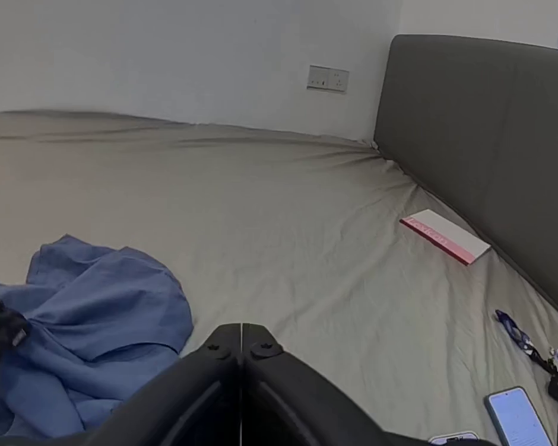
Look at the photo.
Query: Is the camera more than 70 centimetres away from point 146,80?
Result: yes
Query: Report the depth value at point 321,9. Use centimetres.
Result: 117.0 centimetres
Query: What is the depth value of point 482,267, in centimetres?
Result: 67.4 centimetres
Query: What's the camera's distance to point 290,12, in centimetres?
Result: 116.1 centimetres
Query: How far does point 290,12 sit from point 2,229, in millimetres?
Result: 1231 millimetres
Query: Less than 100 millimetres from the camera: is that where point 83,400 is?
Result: no
